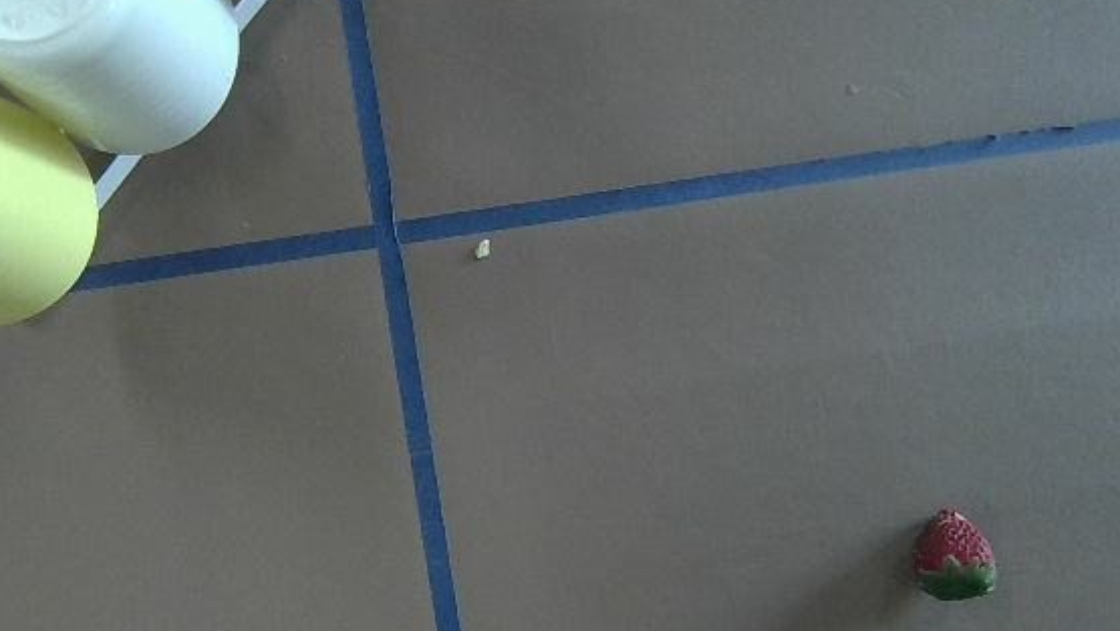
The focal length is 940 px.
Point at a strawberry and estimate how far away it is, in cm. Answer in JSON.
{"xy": [955, 569], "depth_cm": 37.4}
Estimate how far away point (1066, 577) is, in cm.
40.5
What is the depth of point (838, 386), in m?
0.400
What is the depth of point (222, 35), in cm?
29.6
